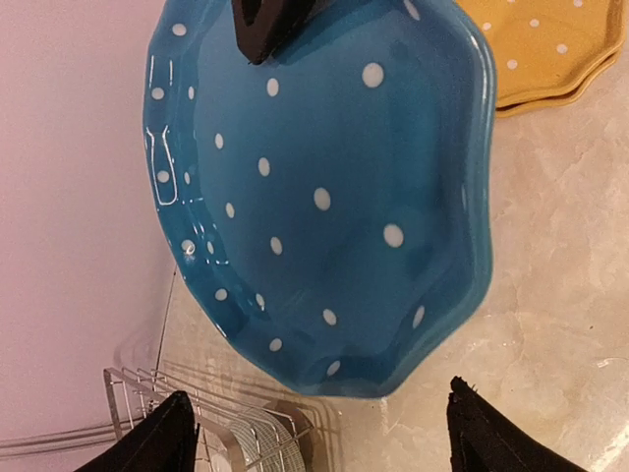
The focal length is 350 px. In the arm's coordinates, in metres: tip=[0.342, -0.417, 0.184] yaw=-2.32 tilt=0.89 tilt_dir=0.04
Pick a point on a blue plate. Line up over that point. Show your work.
Blue plate: pixel (317, 172)
Going straight down, the gripper lands at: (365, 388)
Error right in the picture ≈ -0.007 m
Error up in the picture ≈ 0.074 m
Picture right, in the arm's axes = (cos(yaw), sin(yaw)) = (cos(-2.32), sin(-2.32)) = (-0.681, -0.732)
Picture up, in the arm's axes = (-sin(yaw), cos(yaw)) = (0.732, -0.681)
Move = error right × picture right + error up × picture up = -0.007 × (-0.681, -0.732) + 0.074 × (0.732, -0.681) = (0.059, -0.045) m
Goal = tip + move = (0.342, -0.417) + (0.059, -0.045) = (0.401, -0.462) m
Distance to move = √(0.059² + (-0.045)²) = 0.074 m
Lined up to begin with (within 0.02 m)? 0.074 ≥ 0.02, so no
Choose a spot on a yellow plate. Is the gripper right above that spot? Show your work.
Yellow plate: pixel (548, 43)
Going straight down, the gripper lands at: (365, 388)
Error right in the picture ≈ 0.082 m
Error up in the picture ≈ 0.179 m
Picture right, in the arm's axes = (cos(yaw), sin(yaw)) = (cos(-2.32), sin(-2.32)) = (-0.681, -0.732)
Picture up, in the arm's axes = (-sin(yaw), cos(yaw)) = (0.732, -0.681)
Move = error right × picture right + error up × picture up = 0.082 × (-0.681, -0.732) + 0.179 × (0.732, -0.681) = (0.075, -0.182) m
Goal = tip + move = (0.342, -0.417) + (0.075, -0.182) = (0.417, -0.599) m
Distance to move = √(0.075² + (-0.182)²) = 0.197 m
Lined up (within 0.02 m)? 0.197 ≥ 0.02, so no
